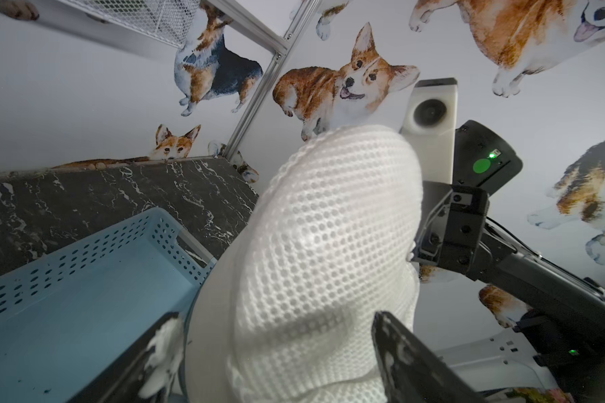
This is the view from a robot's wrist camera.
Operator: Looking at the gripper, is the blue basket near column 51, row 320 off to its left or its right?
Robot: For the blue basket near column 51, row 320, it's left.
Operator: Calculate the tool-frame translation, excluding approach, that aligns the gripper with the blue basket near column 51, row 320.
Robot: Move the gripper 31.1 cm to the left and 19.4 cm down.
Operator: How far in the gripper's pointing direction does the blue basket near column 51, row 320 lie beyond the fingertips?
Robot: I'd say 14.1 cm.
